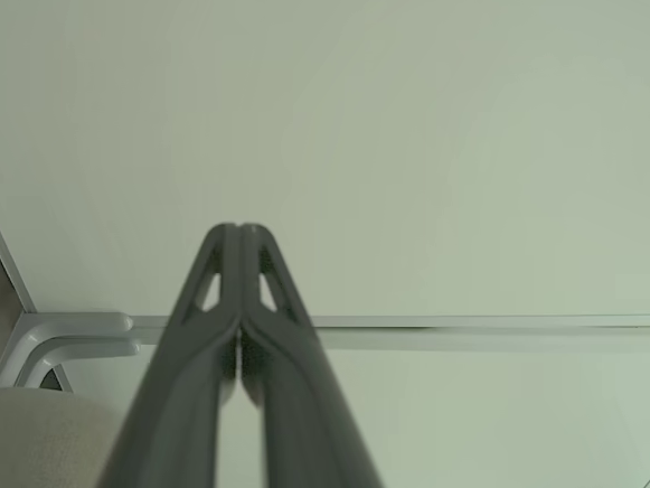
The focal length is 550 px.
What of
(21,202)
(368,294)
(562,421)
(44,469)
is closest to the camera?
(44,469)

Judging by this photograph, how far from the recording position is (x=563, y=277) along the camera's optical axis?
0.834m

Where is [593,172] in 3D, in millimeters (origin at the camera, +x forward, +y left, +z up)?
(736, -327, 88)

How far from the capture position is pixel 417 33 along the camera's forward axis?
2.037ft

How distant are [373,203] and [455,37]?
0.732 ft

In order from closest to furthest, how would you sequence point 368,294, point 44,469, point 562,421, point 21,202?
1. point 44,469
2. point 21,202
3. point 368,294
4. point 562,421

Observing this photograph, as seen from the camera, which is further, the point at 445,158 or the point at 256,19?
the point at 445,158

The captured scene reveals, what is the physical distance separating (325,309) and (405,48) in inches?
15.58

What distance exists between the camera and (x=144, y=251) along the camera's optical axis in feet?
2.499

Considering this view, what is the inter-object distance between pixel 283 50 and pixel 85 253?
1.327 feet

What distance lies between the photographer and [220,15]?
589 mm

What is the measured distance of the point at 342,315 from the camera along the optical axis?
2.827 ft

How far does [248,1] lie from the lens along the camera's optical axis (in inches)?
23.01

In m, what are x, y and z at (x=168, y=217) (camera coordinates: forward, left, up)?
(0.734, 0.216, 0.038)

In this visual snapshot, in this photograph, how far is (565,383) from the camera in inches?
36.23

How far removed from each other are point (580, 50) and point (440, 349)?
446 mm

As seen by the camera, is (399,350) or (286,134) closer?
(286,134)

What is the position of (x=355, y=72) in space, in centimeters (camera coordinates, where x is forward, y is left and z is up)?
(64.3, -3.3, 19.8)

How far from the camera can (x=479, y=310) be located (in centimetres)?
86.7

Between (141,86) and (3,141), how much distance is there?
0.664 ft

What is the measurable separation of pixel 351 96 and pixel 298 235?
0.675 ft

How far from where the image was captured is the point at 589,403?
37.54 inches

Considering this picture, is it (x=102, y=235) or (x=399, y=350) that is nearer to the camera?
(x=102, y=235)
